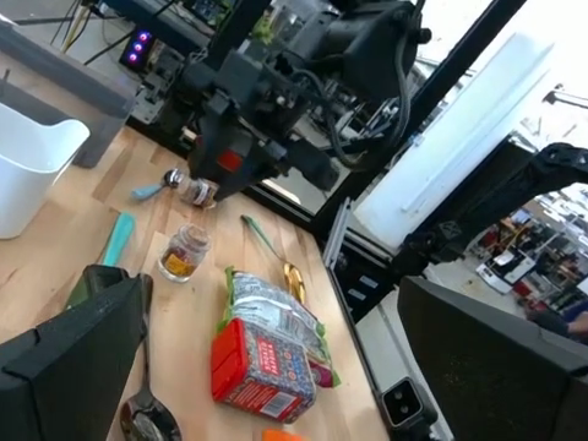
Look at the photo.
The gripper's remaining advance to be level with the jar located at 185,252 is 0.291 meters.
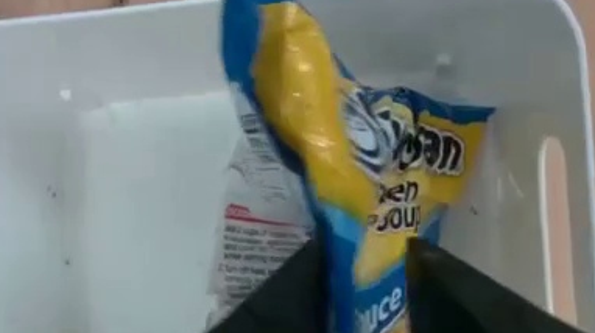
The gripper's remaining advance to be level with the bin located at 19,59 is 0.067 meters.
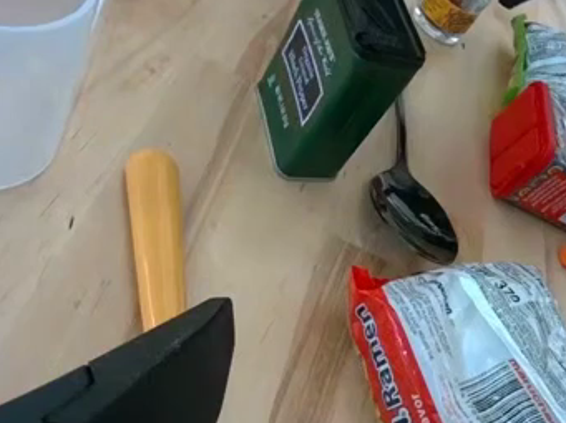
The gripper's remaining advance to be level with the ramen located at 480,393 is 0.061 meters.
